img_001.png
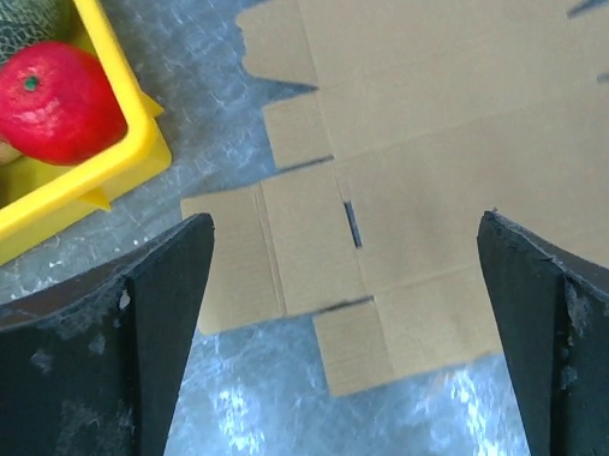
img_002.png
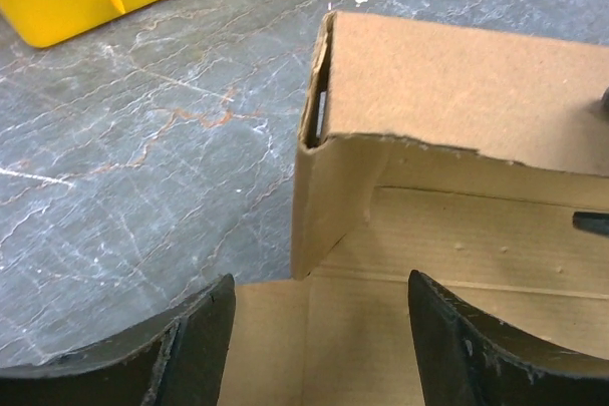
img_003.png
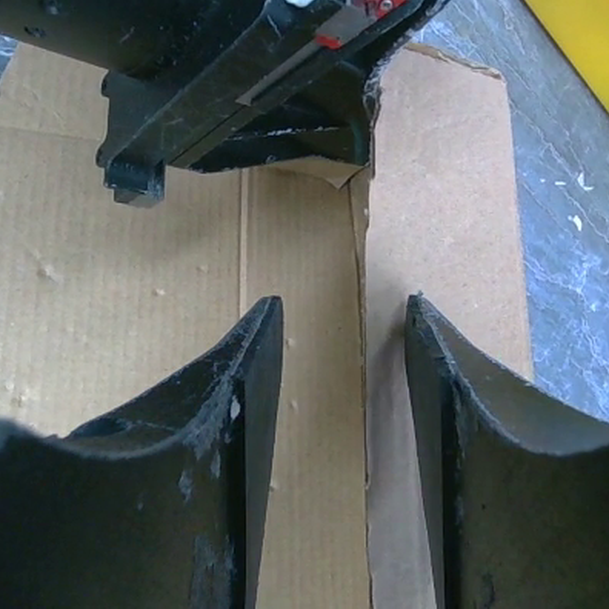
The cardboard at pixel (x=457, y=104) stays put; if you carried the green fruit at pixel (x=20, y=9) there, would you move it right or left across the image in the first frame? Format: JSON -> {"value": "right"}
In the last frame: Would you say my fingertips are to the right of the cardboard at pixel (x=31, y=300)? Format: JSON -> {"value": true}
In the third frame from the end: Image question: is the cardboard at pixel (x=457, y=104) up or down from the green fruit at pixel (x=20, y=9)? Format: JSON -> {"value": "down"}
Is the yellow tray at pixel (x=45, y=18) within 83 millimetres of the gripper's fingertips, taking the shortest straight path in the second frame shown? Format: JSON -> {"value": false}
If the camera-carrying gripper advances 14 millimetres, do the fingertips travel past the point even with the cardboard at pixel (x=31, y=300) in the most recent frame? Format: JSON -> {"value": false}
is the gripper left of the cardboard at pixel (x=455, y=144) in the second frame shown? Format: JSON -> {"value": true}
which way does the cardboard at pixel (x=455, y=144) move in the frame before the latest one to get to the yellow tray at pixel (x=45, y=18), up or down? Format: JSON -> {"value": "up"}
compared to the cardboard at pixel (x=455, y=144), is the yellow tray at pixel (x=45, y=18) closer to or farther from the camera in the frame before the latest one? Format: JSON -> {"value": "farther"}
